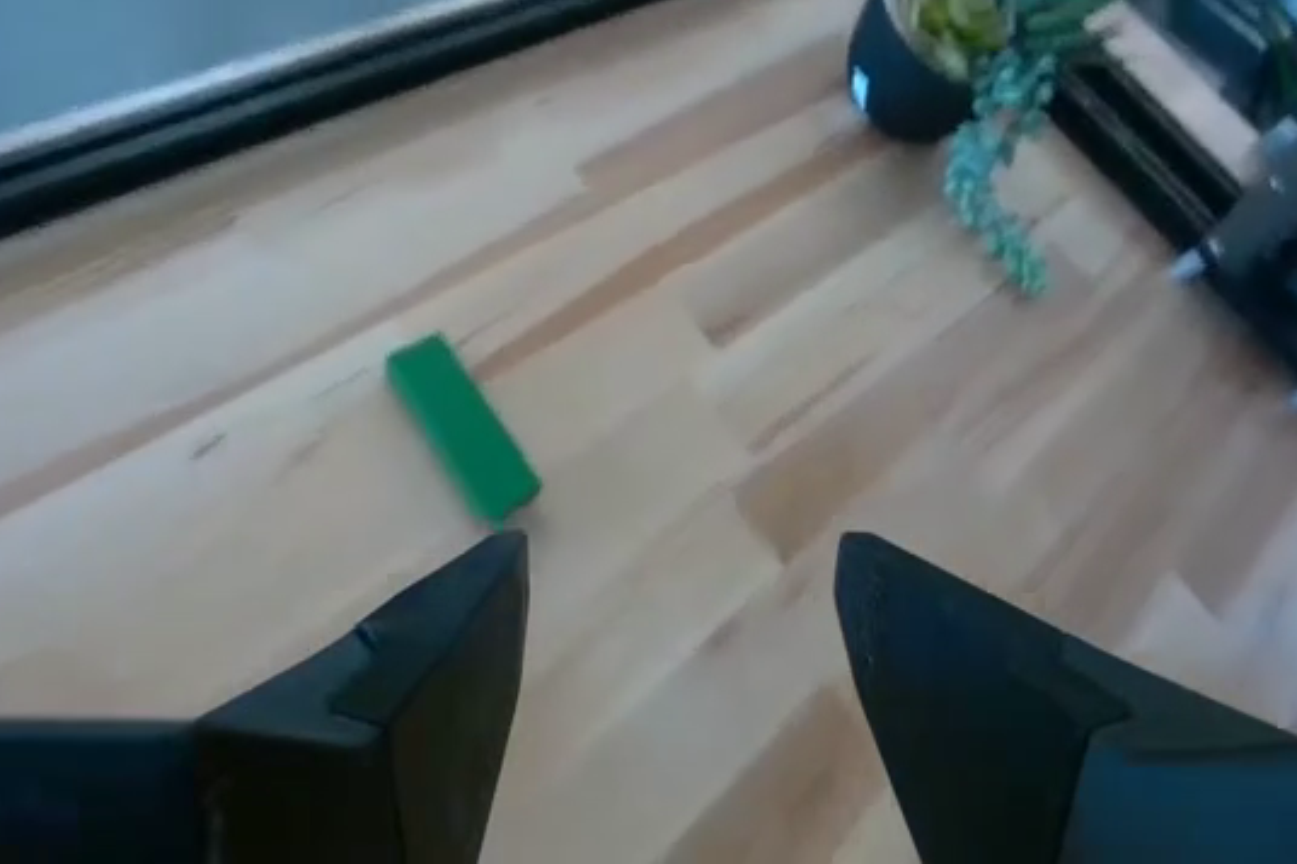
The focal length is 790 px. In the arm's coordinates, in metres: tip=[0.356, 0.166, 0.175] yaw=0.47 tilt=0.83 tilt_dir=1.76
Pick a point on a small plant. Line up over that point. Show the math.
Small plant: at (964, 49)
Where the gripper would land: (498, 714)
Gap right in the image ≈ 0.205 m
Gap up in the image ≈ 0.322 m
Image right, in the arm's axes = (cos(yaw), sin(yaw)) = (cos(0.47), sin(0.47)) = (0.892, 0.453)
Image up, in the arm's axes = (-sin(yaw), cos(yaw)) = (-0.453, 0.892)
Move = gap right × image right + gap up × image up = 0.205 × (0.892, 0.453) + 0.322 × (-0.453, 0.892) = (0.037, 0.380) m
Goal = tip + move = (0.356, 0.166) + (0.037, 0.380) = (0.393, 0.546) m
Distance to move = √(0.037² + 0.380²) = 0.382 m
Lined up already (within 0.02 m)? 0.382 ≥ 0.02, so no
